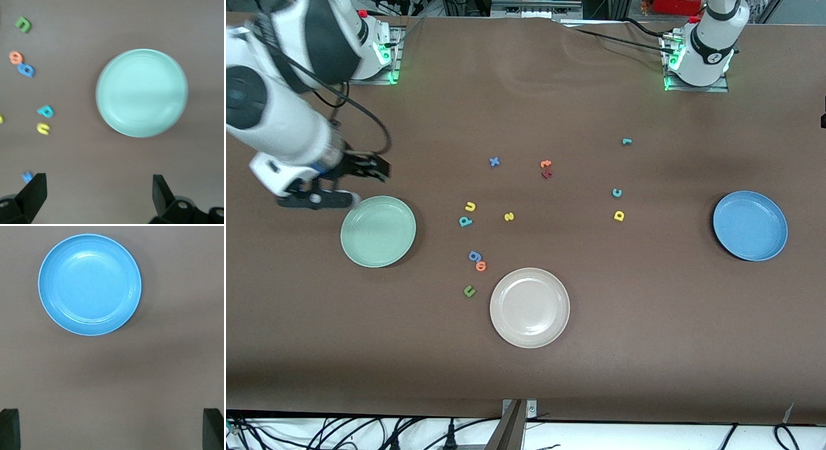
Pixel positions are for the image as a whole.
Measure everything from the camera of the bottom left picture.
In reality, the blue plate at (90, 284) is 0.199 m wide.
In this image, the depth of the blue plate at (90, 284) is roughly 0.614 m.
